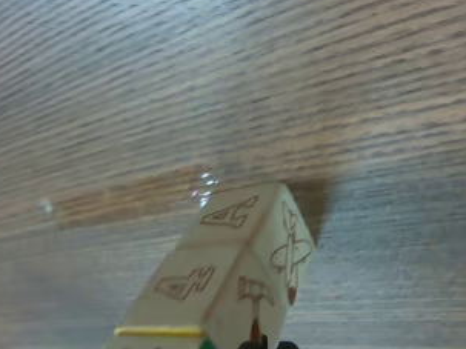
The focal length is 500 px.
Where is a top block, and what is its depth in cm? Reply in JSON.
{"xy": [251, 219], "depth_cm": 14.6}
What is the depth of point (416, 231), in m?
0.153
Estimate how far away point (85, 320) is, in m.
0.260
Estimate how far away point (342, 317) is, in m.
0.189
